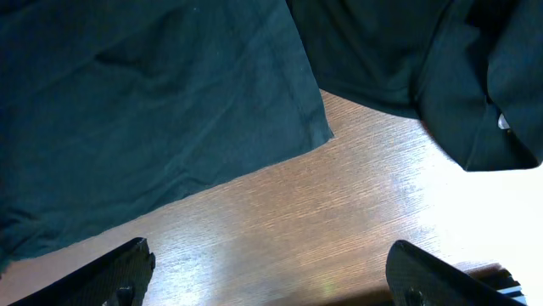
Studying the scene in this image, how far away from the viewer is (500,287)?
0.273 m

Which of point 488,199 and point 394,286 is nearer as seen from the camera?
point 394,286

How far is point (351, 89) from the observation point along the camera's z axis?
245mm

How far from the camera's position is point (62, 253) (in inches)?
14.88

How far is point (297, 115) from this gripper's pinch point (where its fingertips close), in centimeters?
18.3

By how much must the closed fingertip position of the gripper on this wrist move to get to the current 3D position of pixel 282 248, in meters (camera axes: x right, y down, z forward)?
(0.016, 0.076, 0.221)

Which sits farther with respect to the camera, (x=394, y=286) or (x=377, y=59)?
(x=377, y=59)

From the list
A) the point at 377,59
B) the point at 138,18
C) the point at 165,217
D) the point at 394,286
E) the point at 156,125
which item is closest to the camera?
the point at 394,286

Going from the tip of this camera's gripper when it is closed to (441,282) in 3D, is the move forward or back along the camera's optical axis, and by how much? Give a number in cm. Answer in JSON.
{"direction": "back", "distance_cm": 2.8}

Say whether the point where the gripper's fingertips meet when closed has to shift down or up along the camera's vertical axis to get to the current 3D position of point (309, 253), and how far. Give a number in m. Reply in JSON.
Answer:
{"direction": "down", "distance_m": 0.080}

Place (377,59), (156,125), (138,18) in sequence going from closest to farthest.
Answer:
(377,59) < (138,18) < (156,125)

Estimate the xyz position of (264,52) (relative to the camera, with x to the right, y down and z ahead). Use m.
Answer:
(-0.004, -0.090, 0.248)

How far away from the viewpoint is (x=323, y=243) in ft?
0.999

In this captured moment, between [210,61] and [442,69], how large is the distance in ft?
0.659

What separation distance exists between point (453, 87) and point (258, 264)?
27.1 cm

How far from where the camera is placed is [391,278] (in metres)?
0.093

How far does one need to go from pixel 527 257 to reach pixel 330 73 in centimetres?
26.9

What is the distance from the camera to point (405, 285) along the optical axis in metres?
0.084

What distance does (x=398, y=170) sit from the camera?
26.5 cm

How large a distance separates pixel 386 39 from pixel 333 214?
0.572 ft

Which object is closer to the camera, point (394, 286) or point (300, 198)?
point (394, 286)

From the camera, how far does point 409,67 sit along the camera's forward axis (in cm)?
22.8

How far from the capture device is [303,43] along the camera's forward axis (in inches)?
9.43

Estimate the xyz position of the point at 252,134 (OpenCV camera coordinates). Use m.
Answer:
(-0.017, -0.017, 0.276)

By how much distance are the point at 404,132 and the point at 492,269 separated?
7.03 inches

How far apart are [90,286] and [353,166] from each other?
9.55 inches

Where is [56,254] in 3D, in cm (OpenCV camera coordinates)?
(-29.6, 14.3, 38.0)
